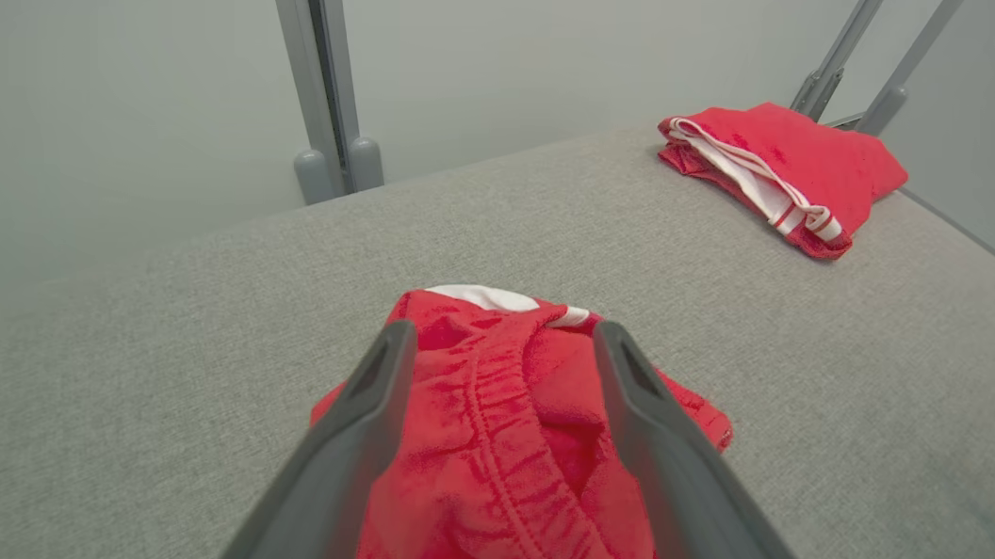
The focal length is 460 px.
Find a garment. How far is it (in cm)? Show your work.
Position in the image: (807, 171)
Opposite edges: (707, 109), (868, 213)
Apparent span = sqrt((868 - 707)^2 + (213 - 109)^2) = 192 px
True span ≈ 16.0 cm
Depth = focal length * true span / apparent span = 460 * 16.0 / 192 = 38.3 cm
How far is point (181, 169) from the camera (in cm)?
49.3
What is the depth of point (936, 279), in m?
0.346
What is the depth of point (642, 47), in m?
0.706
